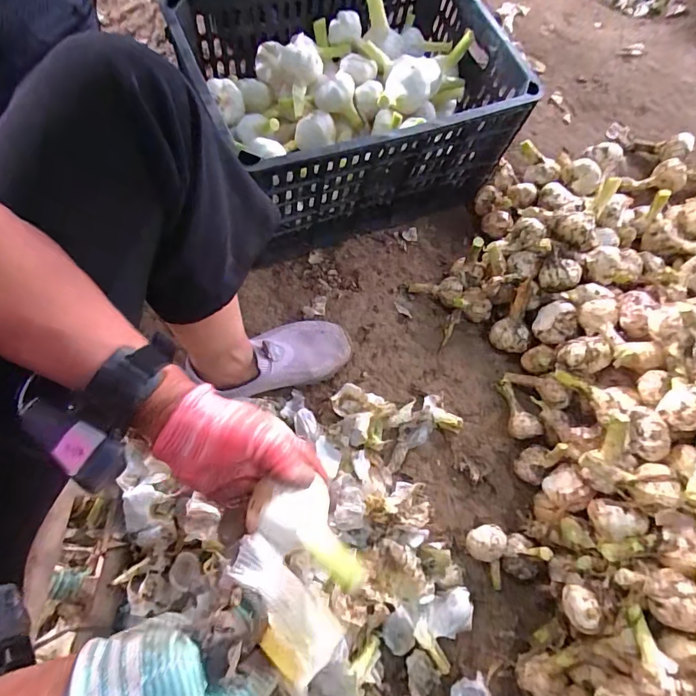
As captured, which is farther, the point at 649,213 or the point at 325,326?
the point at 649,213

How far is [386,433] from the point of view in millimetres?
601

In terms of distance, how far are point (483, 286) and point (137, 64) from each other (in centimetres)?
51.8

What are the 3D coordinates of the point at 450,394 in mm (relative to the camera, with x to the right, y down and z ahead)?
(149, 66, 632)

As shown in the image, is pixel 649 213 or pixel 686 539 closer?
pixel 686 539

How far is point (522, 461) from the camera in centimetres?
58.6

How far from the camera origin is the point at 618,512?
1.579 feet

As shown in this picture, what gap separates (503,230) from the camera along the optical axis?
71.2 cm

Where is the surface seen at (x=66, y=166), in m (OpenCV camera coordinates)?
(-0.236, -0.153, 0.353)

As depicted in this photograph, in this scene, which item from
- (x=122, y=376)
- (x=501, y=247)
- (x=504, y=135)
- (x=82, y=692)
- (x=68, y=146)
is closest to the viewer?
(x=82, y=692)

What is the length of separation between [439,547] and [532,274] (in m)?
0.399

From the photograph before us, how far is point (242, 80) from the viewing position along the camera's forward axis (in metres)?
0.629

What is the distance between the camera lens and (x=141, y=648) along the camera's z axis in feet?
0.731

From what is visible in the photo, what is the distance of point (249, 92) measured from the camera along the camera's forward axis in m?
0.634

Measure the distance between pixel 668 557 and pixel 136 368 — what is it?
54.2 cm

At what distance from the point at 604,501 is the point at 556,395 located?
0.469 ft

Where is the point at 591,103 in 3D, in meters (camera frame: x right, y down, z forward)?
(0.479, -0.482, 0.830)

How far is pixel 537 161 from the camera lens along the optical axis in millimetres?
736

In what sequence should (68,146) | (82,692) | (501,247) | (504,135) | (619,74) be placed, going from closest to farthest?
(82,692), (68,146), (504,135), (501,247), (619,74)

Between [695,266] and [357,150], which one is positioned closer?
[357,150]

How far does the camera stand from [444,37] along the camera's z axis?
0.649 meters

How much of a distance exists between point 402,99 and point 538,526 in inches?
23.05

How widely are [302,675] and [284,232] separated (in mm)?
526
